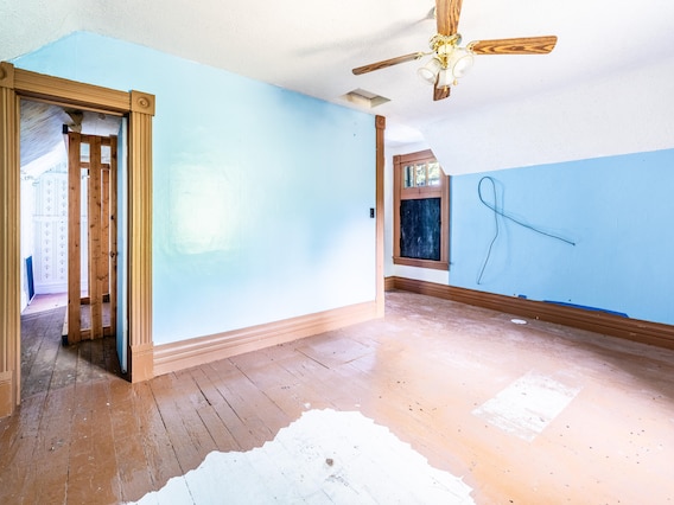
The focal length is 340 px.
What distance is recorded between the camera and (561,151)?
3987mm

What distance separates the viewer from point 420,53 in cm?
209

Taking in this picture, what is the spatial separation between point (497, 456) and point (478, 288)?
3549mm

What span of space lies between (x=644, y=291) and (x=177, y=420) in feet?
14.8

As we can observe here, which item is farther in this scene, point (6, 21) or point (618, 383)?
point (618, 383)

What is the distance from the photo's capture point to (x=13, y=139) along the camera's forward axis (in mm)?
2073

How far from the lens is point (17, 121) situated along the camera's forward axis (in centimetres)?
210

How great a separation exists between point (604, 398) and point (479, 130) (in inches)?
125

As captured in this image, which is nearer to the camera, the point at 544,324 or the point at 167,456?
the point at 167,456

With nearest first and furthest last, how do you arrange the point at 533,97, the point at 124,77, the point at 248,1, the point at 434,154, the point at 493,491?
the point at 493,491 < the point at 248,1 < the point at 124,77 < the point at 533,97 < the point at 434,154

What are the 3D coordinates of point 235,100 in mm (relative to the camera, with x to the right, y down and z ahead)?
(-899, -1347, 2965)

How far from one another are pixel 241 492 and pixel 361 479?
54 cm

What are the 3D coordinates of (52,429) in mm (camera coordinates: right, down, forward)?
(-1644, 1026, 1927)

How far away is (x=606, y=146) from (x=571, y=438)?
3.22 meters

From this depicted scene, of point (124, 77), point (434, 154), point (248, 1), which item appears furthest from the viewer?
point (434, 154)

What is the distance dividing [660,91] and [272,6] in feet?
11.1

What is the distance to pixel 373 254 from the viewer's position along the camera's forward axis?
4.25 metres

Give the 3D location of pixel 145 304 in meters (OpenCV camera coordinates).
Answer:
(-1.46, 0.39, 2.55)

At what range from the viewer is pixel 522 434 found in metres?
1.95

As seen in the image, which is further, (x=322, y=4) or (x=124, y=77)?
(x=124, y=77)

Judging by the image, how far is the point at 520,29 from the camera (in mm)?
2311

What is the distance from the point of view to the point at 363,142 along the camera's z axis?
161 inches

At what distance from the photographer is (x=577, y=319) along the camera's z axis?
13.2 ft
